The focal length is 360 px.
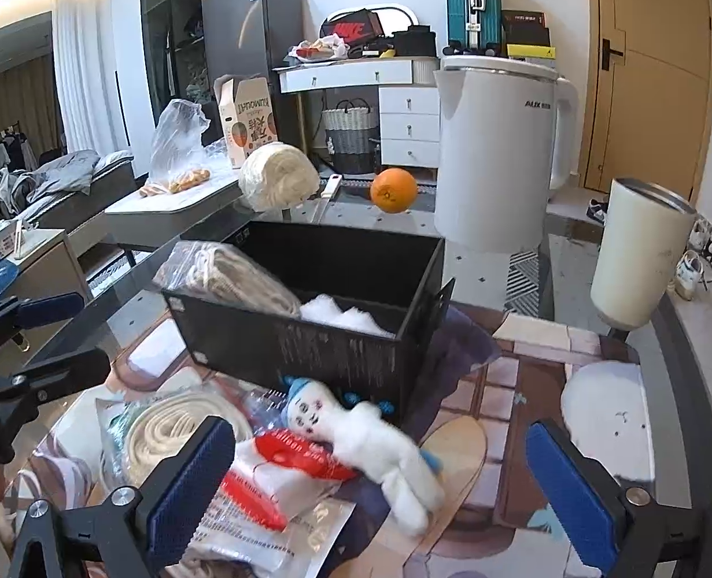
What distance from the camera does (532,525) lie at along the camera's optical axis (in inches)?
5.56

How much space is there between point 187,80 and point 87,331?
274.4cm

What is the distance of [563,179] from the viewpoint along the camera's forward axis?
0.406 metres

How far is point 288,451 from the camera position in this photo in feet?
0.561

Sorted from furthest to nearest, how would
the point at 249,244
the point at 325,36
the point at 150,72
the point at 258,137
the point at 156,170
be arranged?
1. the point at 150,72
2. the point at 325,36
3. the point at 258,137
4. the point at 156,170
5. the point at 249,244

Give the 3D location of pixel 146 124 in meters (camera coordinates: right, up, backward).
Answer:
(-1.886, 1.508, -2.525)

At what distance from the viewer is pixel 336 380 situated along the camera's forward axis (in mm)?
207

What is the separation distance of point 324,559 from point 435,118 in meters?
1.975

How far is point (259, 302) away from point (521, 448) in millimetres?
196

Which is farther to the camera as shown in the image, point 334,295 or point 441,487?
point 334,295

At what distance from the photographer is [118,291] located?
15.58 inches

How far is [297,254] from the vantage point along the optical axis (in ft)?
1.028

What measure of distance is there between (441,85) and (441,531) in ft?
1.308

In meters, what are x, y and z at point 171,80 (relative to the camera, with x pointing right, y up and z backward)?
(-1.494, 1.700, -2.207)

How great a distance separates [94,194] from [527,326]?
1.959 metres

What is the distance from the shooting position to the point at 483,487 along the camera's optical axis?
6.55 inches

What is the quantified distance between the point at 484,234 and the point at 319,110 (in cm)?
235.1

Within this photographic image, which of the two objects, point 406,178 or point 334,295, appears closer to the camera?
point 334,295

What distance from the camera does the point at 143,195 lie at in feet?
3.691

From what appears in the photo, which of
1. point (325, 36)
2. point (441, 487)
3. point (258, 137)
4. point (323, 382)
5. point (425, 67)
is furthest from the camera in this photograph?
point (325, 36)

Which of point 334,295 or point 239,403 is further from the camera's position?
point 334,295

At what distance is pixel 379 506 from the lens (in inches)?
6.49

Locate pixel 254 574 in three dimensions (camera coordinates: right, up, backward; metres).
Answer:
(-0.056, -0.144, -0.133)
